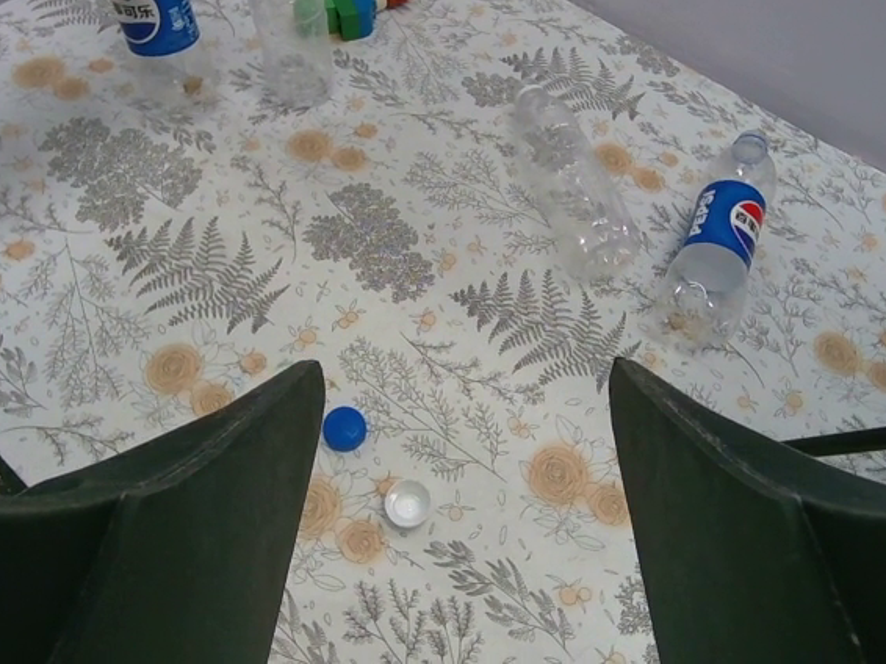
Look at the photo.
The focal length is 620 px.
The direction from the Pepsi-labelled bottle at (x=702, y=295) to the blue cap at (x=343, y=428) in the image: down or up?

Down

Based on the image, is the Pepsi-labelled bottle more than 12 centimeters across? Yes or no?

No

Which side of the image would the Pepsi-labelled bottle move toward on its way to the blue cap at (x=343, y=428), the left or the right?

Left

